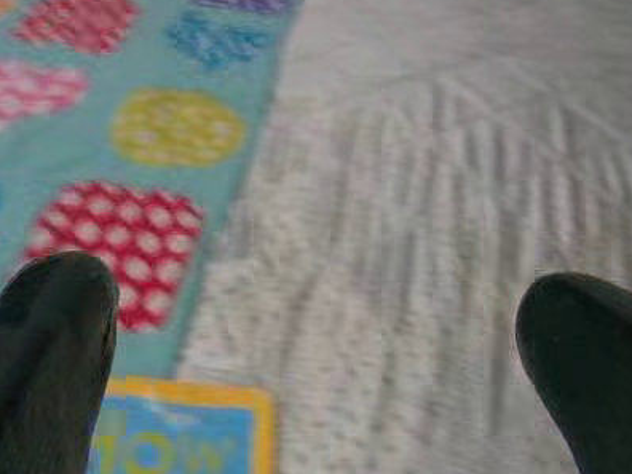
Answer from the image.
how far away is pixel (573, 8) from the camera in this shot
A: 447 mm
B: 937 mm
B
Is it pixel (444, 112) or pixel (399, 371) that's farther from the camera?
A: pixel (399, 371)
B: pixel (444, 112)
B
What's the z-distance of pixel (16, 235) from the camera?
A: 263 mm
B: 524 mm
B
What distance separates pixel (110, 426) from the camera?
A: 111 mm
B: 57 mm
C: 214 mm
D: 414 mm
D
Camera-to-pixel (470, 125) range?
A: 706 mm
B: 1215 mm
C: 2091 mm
A
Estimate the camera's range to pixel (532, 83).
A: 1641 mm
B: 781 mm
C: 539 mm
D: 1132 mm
B
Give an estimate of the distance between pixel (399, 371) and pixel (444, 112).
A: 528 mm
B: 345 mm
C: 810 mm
B
